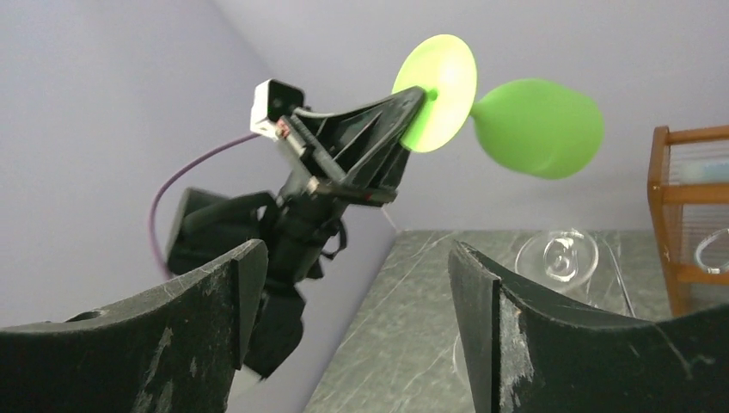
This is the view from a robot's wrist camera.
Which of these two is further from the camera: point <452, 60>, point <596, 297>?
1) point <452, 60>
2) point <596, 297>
2

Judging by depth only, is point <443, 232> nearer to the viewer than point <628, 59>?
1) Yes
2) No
2

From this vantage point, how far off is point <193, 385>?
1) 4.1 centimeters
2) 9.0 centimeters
2

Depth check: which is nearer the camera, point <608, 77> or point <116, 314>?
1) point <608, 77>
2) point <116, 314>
2

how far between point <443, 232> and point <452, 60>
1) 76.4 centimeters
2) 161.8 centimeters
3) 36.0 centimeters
1

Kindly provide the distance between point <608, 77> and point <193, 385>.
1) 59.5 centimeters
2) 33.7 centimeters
1

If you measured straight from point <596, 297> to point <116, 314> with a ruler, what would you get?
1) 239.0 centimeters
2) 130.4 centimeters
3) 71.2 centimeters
3

